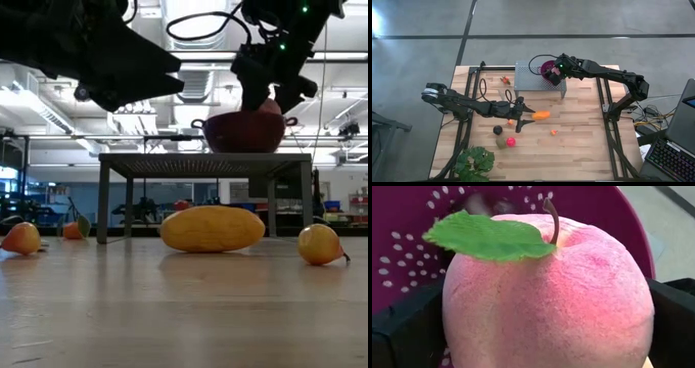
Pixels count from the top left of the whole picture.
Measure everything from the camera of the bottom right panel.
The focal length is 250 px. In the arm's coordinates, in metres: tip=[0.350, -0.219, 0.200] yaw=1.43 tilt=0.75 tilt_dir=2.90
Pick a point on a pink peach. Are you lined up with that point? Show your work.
Pink peach: pixel (546, 306)
Going straight down, the gripper lands at: (546, 285)
Gap right in the picture ≈ -0.006 m
Gap up in the picture ≈ -0.013 m
Picture right, in the arm's axes = (cos(yaw), sin(yaw)) = (cos(1.43), sin(1.43)) = (0.140, 0.990)
Picture up, in the arm's axes = (-sin(yaw), cos(yaw)) = (-0.990, 0.140)
Move = gap right · picture right + gap up · picture up = -0.006 · (0.140, 0.990) + (-0.013) · (-0.990, 0.140) = (0.012, -0.008) m
Goal = tip + move = (0.350, -0.219) + (0.012, -0.008) = (0.362, -0.227) m
Distance to move = √(0.012² + (-0.008)²) = 0.014 m
Lined up (within 0.02 m)? 0.014 < 0.02, so yes
